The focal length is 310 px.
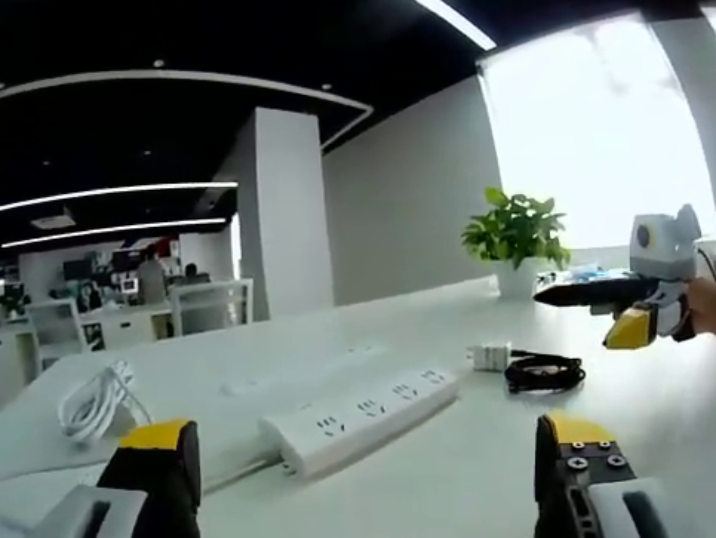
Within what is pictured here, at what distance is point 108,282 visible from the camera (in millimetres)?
3858

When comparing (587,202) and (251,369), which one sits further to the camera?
(587,202)

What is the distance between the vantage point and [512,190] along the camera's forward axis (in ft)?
7.178

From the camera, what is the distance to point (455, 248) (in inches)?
102.21

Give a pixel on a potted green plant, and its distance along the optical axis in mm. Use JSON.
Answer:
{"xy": [513, 237], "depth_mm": 861}

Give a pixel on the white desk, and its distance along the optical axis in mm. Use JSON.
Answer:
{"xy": [464, 528], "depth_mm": 131}

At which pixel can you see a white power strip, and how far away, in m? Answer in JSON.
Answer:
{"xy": [359, 414], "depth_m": 0.252}

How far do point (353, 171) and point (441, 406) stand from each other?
3482 mm

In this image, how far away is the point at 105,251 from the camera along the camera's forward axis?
3869 mm

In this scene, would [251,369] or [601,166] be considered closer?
[251,369]

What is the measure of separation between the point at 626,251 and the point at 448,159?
166.1 centimetres

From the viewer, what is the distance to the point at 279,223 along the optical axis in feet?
9.038

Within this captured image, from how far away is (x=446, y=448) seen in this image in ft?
0.733

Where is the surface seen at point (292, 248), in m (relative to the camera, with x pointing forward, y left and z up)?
(2.821, 0.594, 0.190)

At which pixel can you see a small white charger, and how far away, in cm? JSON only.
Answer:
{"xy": [488, 357], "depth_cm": 37.4}

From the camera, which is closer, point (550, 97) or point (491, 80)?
point (550, 97)

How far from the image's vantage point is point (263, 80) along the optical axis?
7.625 ft

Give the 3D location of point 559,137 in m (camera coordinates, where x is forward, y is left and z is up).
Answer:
(1.802, -1.469, 0.974)

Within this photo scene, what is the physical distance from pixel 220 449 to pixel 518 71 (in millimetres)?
2840

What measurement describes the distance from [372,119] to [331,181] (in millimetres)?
996

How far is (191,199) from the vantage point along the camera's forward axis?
4.687 meters
